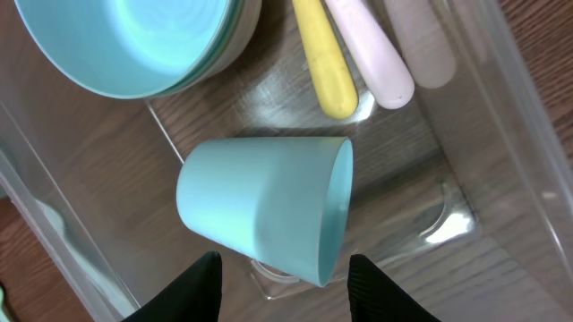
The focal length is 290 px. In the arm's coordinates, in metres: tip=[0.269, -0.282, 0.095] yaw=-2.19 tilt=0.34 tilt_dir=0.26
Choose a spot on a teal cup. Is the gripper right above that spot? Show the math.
Teal cup: pixel (265, 186)
Spot straight below the gripper: (302, 229)
Error right in the image ≈ -0.019 m
Error up in the image ≈ 0.013 m
Image right, in the arm's axes = (cos(yaw), sin(yaw)) = (cos(-2.19), sin(-2.19)) = (-0.580, -0.814)
Image up, in the arm's axes = (-sin(yaw), cos(yaw)) = (0.814, -0.580)
Move = error right · image right + error up · image up = -0.019 · (-0.580, -0.814) + 0.013 · (0.814, -0.580) = (0.022, 0.008) m
Goal = tip + move = (0.269, -0.282) + (0.022, 0.008) = (0.291, -0.274) m
Distance to move = √(0.022² + 0.008²) = 0.023 m
Lined up (within 0.02 m)? 0.023 ≥ 0.02, so no
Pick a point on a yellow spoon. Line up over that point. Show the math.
Yellow spoon: pixel (331, 75)
Spot straight below the gripper: (302, 229)
Error right in the image ≈ 0.001 m
Error up in the image ≈ 0.064 m
Image right, in the arm's axes = (cos(yaw), sin(yaw)) = (cos(-2.19), sin(-2.19)) = (-0.580, -0.814)
Image up, in the arm's axes = (-sin(yaw), cos(yaw)) = (0.814, -0.580)
Move = error right · image right + error up · image up = 0.001 · (-0.580, -0.814) + 0.064 · (0.814, -0.580) = (0.052, -0.038) m
Goal = tip + move = (0.269, -0.282) + (0.052, -0.038) = (0.321, -0.320) m
Distance to move = √(0.052² + (-0.038)²) = 0.064 m
Already lined up (within 0.02 m)? 0.064 ≥ 0.02, so no
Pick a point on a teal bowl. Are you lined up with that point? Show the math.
Teal bowl: pixel (128, 46)
Spot straight below the gripper: (302, 229)
Error right in the image ≈ -0.125 m
Error up in the image ≈ 0.082 m
Image right, in the arm's axes = (cos(yaw), sin(yaw)) = (cos(-2.19), sin(-2.19)) = (-0.580, -0.814)
Image up, in the arm's axes = (-sin(yaw), cos(yaw)) = (0.814, -0.580)
Move = error right · image right + error up · image up = -0.125 · (-0.580, -0.814) + 0.082 · (0.814, -0.580) = (0.139, 0.054) m
Goal = tip + move = (0.269, -0.282) + (0.139, 0.054) = (0.408, -0.228) m
Distance to move = √(0.139² + 0.054²) = 0.149 m
Lined up (within 0.02 m)? 0.149 ≥ 0.02, so no
